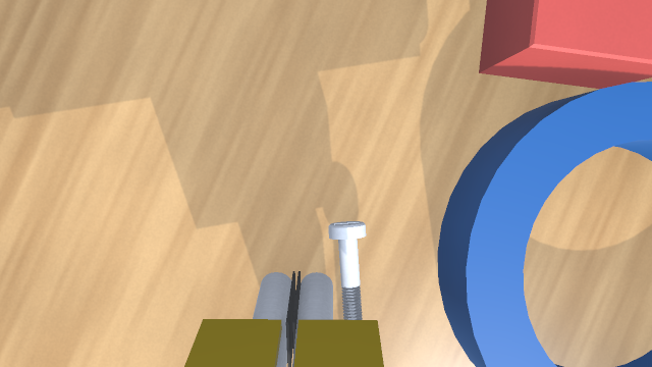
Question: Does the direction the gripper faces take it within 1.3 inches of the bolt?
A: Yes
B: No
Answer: A: Yes

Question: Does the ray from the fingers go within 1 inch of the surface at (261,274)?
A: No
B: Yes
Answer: B: Yes

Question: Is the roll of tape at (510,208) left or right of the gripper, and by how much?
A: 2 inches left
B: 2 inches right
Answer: B: 2 inches right

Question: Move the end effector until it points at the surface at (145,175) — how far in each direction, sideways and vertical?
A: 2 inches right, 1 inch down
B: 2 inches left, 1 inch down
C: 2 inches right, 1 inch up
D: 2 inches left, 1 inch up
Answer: D: 2 inches left, 1 inch up

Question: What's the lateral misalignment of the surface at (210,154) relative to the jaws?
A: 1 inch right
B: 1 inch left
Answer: B: 1 inch left

